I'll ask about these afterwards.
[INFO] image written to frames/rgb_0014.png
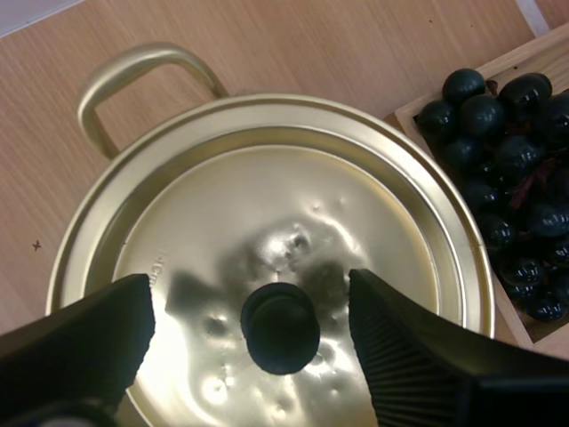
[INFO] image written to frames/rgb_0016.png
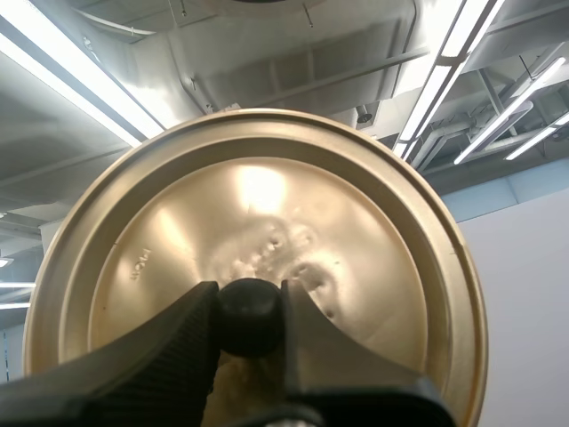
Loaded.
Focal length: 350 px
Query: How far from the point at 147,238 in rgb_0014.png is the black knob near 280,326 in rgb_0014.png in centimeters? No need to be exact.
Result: 7
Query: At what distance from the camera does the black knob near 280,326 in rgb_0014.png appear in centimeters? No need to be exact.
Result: 11
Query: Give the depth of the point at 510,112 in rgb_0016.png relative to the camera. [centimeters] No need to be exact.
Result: 400
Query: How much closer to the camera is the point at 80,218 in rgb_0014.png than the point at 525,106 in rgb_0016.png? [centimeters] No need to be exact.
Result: 456
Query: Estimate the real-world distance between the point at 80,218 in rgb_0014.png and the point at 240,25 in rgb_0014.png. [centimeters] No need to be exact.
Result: 16
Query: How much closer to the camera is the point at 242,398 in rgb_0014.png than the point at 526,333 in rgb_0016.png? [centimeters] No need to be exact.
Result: 36
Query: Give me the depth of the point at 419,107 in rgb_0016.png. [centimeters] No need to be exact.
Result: 271
